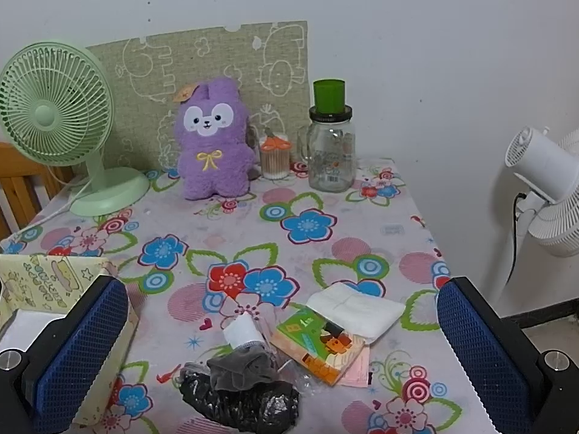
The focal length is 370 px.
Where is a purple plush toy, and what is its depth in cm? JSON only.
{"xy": [215, 161], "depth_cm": 63.2}
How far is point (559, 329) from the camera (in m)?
1.02
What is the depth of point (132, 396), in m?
0.30
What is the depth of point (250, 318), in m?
0.38
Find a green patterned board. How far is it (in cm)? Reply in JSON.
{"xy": [266, 57], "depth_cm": 68.8}
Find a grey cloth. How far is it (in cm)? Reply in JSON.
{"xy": [249, 363], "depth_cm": 27.0}
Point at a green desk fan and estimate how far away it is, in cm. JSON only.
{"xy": [53, 104], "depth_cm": 48.8}
